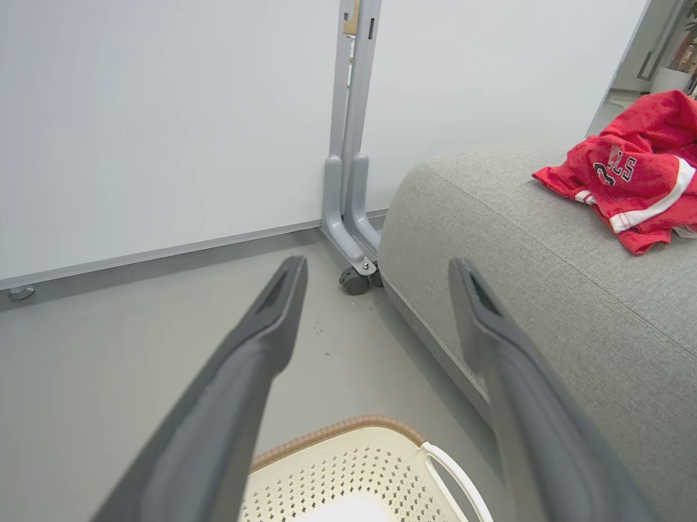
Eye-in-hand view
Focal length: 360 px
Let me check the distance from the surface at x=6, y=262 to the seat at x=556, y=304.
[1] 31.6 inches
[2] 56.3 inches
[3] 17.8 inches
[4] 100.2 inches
[1] 31.6 inches
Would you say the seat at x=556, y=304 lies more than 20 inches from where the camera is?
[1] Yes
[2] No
[2] No
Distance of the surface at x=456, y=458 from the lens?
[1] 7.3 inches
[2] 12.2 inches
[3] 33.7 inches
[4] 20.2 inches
[4] 20.2 inches
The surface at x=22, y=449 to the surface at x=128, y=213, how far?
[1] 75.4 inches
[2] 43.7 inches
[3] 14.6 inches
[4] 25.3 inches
[3] 14.6 inches
